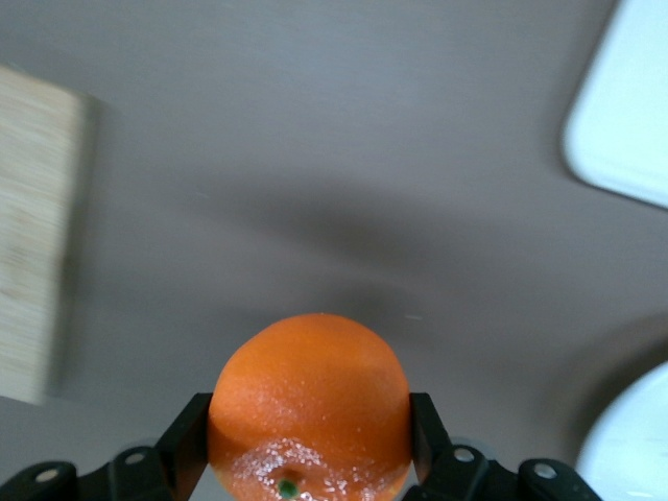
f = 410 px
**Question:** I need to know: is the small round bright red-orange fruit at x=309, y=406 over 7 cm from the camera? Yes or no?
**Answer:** yes

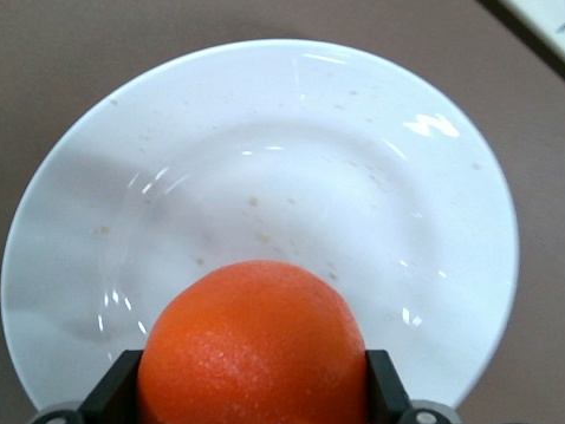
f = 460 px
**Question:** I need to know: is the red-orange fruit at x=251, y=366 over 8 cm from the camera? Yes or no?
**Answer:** yes

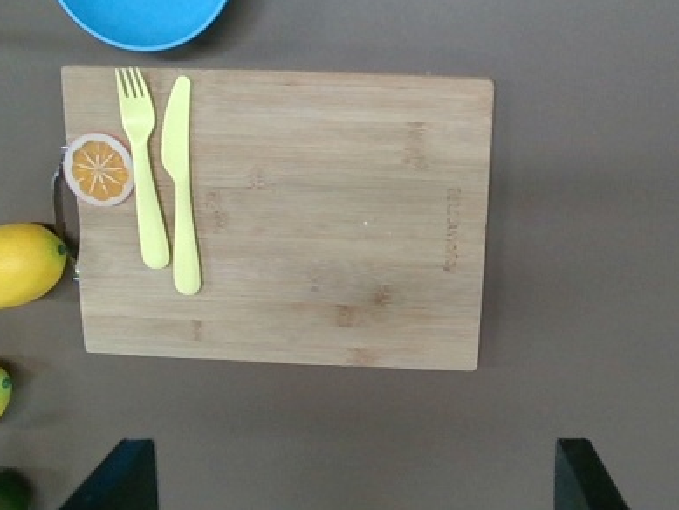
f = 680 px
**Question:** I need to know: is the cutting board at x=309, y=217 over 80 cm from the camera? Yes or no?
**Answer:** no

